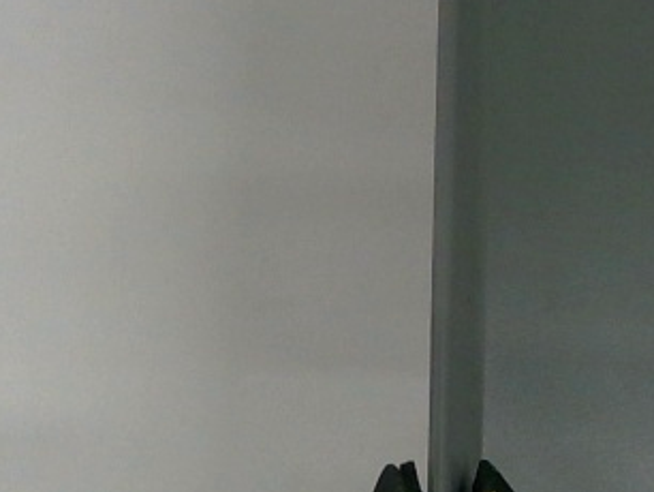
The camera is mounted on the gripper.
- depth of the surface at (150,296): 23.0cm.
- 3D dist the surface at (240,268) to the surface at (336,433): 5.2cm.
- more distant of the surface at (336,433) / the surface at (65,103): The surface at (65,103).
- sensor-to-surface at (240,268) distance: 23.7cm.
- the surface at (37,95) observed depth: 25.2cm.
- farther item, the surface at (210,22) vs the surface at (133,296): The surface at (210,22).
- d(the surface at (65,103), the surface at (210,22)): 5.0cm.
